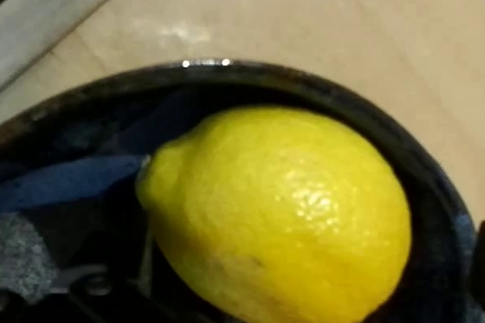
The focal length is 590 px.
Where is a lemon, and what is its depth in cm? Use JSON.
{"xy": [272, 196], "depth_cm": 14.5}
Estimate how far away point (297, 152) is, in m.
0.147
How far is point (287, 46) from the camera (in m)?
0.208
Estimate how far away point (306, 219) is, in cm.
14.5
